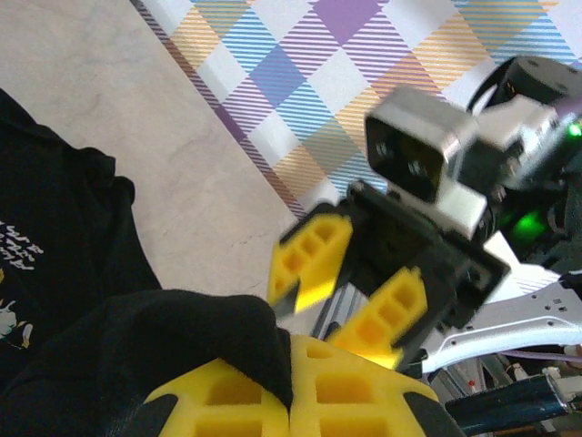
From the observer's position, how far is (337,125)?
705 millimetres

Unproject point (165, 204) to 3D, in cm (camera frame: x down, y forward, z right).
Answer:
(-2.0, 46.8, -15.9)

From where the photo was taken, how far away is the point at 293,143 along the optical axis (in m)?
0.748

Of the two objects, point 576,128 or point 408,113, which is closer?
point 408,113

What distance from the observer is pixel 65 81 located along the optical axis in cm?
45.2

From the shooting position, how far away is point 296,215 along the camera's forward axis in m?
0.793

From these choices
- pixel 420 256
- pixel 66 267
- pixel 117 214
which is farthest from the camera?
pixel 117 214

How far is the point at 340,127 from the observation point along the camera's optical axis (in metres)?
0.704

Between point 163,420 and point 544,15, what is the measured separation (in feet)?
2.379

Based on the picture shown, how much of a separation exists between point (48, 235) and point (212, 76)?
0.549 metres

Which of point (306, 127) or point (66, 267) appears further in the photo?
point (306, 127)

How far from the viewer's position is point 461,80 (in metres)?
0.608

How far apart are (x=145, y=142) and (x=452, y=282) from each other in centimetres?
46.0

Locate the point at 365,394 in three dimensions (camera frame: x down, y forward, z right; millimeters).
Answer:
(34, 69, 15)

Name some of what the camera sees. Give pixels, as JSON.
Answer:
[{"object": "black fabric", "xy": [183, 338]}]

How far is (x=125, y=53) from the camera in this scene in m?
0.583

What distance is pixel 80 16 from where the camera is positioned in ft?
1.786

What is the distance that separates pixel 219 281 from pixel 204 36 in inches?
20.95
